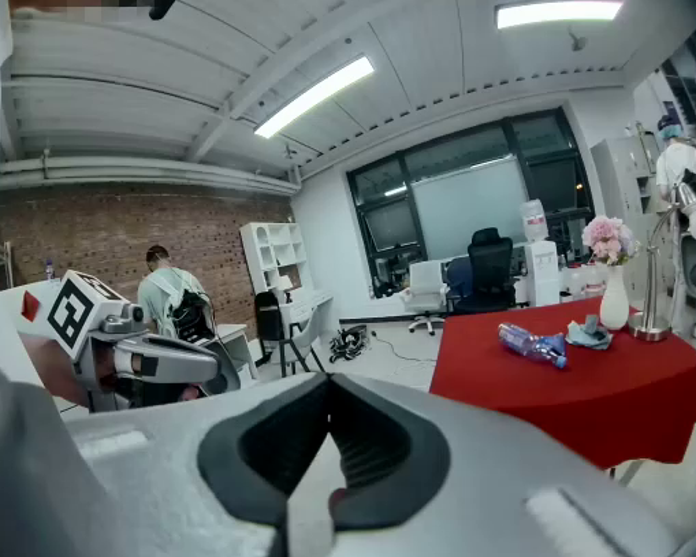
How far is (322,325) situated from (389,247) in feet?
5.72

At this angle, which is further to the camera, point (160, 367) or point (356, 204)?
point (356, 204)

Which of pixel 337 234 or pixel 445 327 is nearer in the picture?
pixel 445 327

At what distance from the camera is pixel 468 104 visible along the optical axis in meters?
2.09

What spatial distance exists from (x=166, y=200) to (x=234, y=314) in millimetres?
1642

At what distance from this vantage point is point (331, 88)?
4.280 feet

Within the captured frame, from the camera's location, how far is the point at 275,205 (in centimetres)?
331.1

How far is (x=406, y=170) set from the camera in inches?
119.79

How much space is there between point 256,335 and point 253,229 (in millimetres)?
1474

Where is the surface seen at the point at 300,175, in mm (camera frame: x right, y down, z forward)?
(-821, -1817, 3355)

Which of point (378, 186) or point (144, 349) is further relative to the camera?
point (378, 186)

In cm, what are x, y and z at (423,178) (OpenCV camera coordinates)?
(119.8, -154.8, 299.4)

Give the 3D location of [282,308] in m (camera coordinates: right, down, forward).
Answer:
(-0.824, 0.384, 2.513)

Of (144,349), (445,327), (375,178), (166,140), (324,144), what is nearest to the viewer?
(144,349)

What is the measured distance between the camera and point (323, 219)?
134.09 inches

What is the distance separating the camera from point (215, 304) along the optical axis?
221.8cm

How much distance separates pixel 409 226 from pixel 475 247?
1.24 meters

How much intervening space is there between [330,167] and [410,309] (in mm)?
2570

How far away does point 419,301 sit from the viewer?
8.728ft

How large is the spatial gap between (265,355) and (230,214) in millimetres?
2051

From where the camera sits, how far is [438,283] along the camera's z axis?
8.823 feet

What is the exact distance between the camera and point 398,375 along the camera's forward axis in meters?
1.84

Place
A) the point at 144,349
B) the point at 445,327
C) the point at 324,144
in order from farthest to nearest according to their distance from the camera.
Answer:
1. the point at 324,144
2. the point at 445,327
3. the point at 144,349
